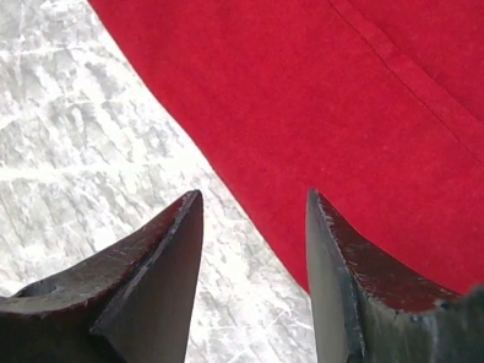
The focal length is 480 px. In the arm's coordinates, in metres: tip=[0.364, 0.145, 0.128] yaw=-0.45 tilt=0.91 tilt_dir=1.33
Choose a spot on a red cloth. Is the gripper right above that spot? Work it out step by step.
Red cloth: at (408, 36)
Spot straight below the gripper: (315, 182)
Gap right in the image ≈ 0.047 m
Gap up in the image ≈ 0.075 m
Image right, in the arm's axes = (cos(yaw), sin(yaw)) = (cos(-0.45), sin(-0.45)) = (0.900, -0.435)
Image up, in the arm's axes = (-sin(yaw), cos(yaw)) = (0.435, 0.900)
Move = gap right · image right + gap up · image up = 0.047 · (0.900, -0.435) + 0.075 · (0.435, 0.900) = (0.075, 0.047) m
Goal = tip + move = (0.364, 0.145) + (0.075, 0.047) = (0.439, 0.192) m
Length of the move = √(0.075² + 0.047²) = 0.089 m
Lined up (within 0.02 m)? 0.089 ≥ 0.02, so no
